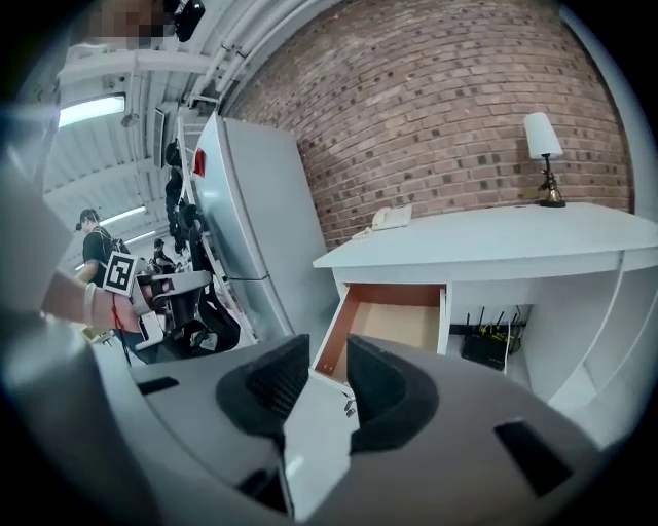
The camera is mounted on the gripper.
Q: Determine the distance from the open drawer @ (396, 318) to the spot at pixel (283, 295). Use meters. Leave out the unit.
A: 0.538
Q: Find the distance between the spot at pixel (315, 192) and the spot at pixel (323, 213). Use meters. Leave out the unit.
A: 0.157
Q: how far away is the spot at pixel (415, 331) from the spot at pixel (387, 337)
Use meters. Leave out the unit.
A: 0.087
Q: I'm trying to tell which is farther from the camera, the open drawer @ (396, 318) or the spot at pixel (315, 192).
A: spot at pixel (315, 192)
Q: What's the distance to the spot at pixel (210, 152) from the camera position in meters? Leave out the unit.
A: 0.547
